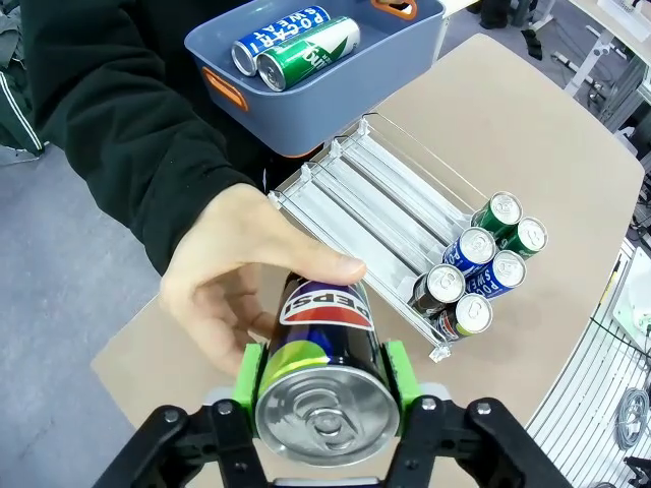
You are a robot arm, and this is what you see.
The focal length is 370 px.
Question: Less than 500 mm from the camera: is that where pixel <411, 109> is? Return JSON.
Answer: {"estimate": false}

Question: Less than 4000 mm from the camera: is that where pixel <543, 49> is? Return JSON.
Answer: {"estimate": true}

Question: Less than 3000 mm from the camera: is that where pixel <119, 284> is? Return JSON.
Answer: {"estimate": true}

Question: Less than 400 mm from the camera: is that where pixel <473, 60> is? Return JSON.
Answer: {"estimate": false}

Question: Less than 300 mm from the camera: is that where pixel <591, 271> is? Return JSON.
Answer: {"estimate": false}

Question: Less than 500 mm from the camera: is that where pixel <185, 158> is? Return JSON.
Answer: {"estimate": true}

